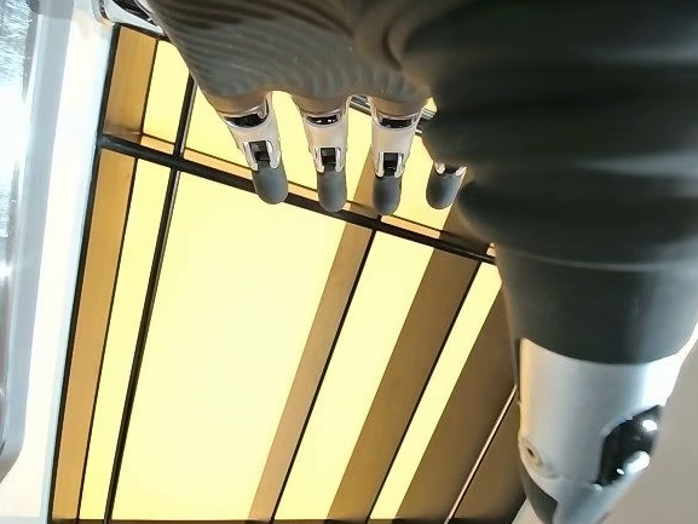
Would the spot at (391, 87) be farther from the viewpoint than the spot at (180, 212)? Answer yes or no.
no
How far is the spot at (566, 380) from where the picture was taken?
6.1 cm
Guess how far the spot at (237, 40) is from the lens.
8.8 cm
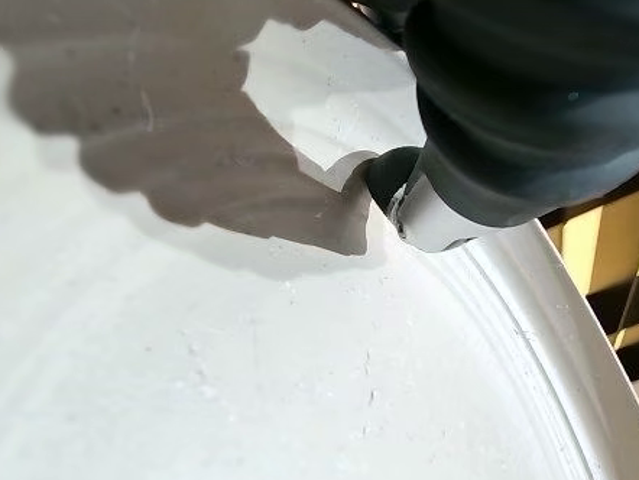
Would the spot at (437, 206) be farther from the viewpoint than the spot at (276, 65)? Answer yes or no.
no
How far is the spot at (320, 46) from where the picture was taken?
11.5 cm
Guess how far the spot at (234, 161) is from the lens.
9.8 cm
